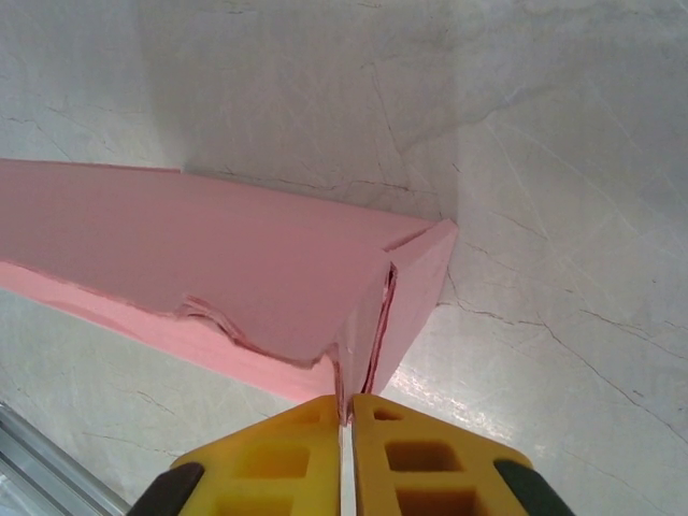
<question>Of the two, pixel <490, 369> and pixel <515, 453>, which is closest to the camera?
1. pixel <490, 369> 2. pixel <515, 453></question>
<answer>2</answer>
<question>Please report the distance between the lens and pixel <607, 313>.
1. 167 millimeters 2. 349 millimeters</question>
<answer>1</answer>
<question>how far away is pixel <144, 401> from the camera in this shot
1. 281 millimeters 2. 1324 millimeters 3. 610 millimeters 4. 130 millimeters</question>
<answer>1</answer>
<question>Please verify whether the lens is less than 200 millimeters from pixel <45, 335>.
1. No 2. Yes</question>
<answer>1</answer>
